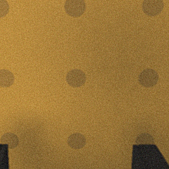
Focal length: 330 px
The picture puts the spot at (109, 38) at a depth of 177 millimeters.
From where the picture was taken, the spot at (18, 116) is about 196 millimeters away.
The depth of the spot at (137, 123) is 198 millimeters.
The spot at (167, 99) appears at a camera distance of 192 millimeters.
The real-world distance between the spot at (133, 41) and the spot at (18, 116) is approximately 80 millimeters.
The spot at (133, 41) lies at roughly 178 millimeters from the camera.
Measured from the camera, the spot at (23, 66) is 184 millimeters away.
